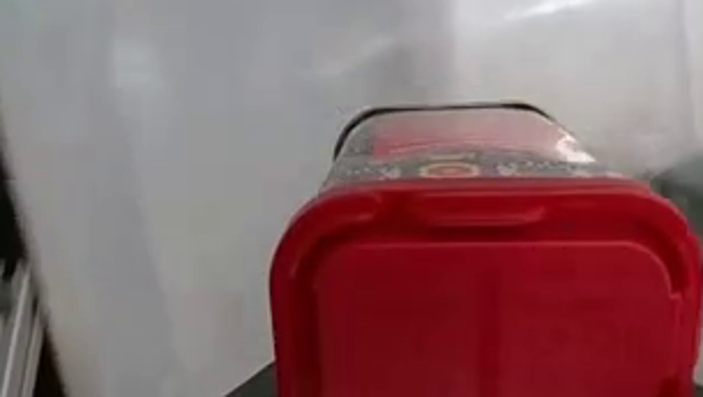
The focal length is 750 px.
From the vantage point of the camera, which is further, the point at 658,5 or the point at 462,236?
the point at 658,5

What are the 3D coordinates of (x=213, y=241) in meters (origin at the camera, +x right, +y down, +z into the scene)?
(-0.056, 0.018, 0.311)

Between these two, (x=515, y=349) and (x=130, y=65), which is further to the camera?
(x=130, y=65)

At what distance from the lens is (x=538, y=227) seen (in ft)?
0.242

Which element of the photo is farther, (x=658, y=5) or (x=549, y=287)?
(x=658, y=5)

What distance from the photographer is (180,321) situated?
31.6 centimetres

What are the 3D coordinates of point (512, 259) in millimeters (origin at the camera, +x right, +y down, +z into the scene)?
(16, 6, 75)

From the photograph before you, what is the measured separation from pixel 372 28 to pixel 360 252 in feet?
0.762

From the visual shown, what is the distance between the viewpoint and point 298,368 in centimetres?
8.0

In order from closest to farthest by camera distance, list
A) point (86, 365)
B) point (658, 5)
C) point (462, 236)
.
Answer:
point (462, 236)
point (658, 5)
point (86, 365)

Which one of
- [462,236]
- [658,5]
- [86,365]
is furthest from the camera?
[86,365]

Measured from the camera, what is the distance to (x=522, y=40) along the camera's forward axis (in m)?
0.294

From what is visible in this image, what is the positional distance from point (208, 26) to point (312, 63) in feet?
0.139

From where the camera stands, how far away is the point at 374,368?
7.8cm

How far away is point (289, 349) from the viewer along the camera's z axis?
79 mm

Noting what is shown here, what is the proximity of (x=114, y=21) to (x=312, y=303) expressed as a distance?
254 millimetres

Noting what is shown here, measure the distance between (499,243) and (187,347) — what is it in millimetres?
264

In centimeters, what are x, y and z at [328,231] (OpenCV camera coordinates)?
(-0.2, 0.4, 7.6)

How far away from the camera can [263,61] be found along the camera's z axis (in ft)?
0.987

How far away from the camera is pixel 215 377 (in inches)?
12.54

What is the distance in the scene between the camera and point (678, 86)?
0.293 metres

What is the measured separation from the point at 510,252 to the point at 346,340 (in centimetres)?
1.9

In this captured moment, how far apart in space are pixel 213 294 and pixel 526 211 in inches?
10.02
